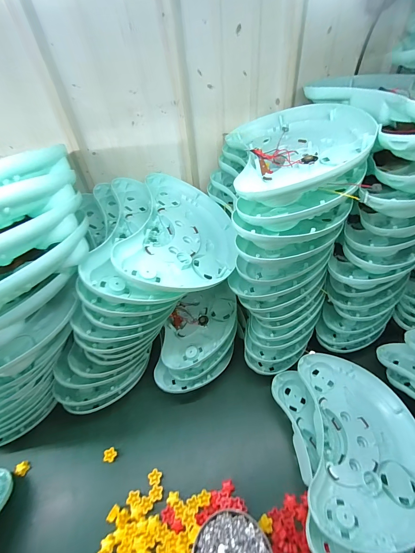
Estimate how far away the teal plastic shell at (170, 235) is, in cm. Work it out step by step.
Edges: (148, 176), (224, 279)
Real size ≈ 26.8 cm
Size in pixels = √((224 − 148)² + (279 − 176)²) = 128 px
Focal length ≈ 280 px
Depth = focal length × real size / size in pixels = 280 × 26.8 / 128 = 58.6 cm
